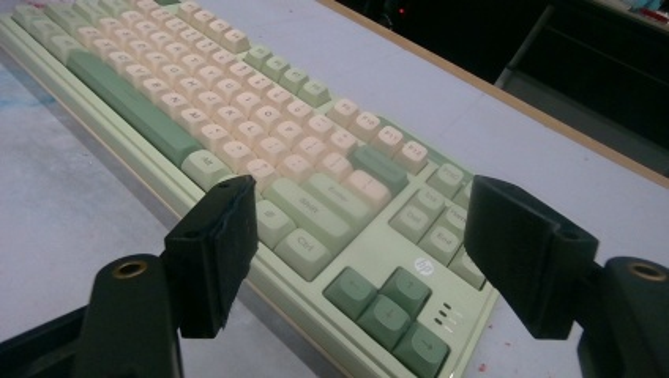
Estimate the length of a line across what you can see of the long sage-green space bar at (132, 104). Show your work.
Actual span ≈ 1.7 cm
Edge pixels: (121, 117), (141, 95)
Span in pixels = √((141 - 121)² + (117 - 95)²) = 30 px
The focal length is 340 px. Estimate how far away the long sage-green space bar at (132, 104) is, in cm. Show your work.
Depth = focal length × actual span / span in pixels = 340 × 1.7 / 30 = 19.3 cm
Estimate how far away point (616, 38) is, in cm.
124.7
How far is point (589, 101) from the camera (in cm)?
138.8
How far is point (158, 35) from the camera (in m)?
0.255
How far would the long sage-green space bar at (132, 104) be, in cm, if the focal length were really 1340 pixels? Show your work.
Depth = focal length × actual span / span in pixels = 1340 × 1.7 / 30 = 75.9 cm
